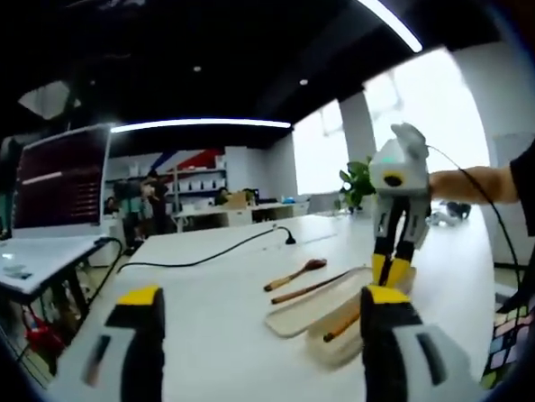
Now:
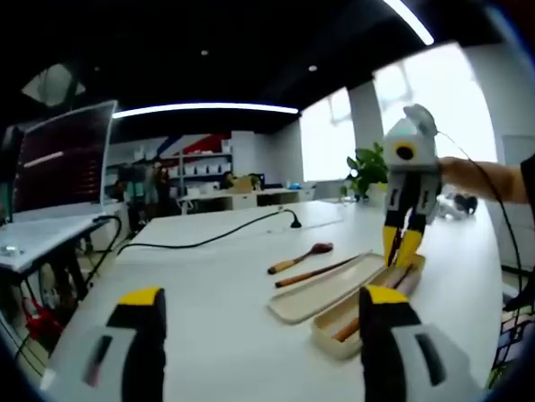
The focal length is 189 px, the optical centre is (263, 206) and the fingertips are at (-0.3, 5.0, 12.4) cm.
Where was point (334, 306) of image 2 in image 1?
[328, 318]
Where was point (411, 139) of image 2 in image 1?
[399, 167]
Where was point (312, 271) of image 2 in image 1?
[307, 287]
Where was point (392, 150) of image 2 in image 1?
[380, 178]
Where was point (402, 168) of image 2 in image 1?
[390, 192]
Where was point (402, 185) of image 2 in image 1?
[390, 208]
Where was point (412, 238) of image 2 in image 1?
[400, 265]
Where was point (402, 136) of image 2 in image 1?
[389, 165]
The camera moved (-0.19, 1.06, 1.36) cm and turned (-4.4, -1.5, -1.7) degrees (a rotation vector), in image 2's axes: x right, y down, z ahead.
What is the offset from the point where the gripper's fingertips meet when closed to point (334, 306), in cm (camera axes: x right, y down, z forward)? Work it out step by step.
In image 1: (328, 318)
Lens distortion: too large to triangulate
Depth ≈ 17.2 cm
Right of the camera ≈ 7.6 cm
Down from the camera ≈ 10.6 cm
Offset = (right, down, depth) - fingertips = (7.6, 10.6, 17.2) - (-0.3, 5.0, 12.4) = (7.9, 5.6, 4.8) cm
If I closed now, would that point be between the fingertips? no
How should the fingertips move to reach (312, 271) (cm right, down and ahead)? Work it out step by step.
In image 1: (307, 287)
Lens distortion: small
Without the rotation = (307, 287) rotated by (4.4, 1.5, 1.7) degrees = (309, 272)
Parallax in x = 309 - 312 = -3 px, too small to triangulate
Depth ≈ 28.7 cm
Right of the camera ≈ 7.9 cm
Down from the camera ≈ 10.5 cm
Offset = (right, down, depth) - fingertips = (7.9, 10.5, 28.7) - (-0.3, 5.0, 12.4) = (8.2, 5.5, 16.3) cm
If I closed now, would that point be between the fingertips? no
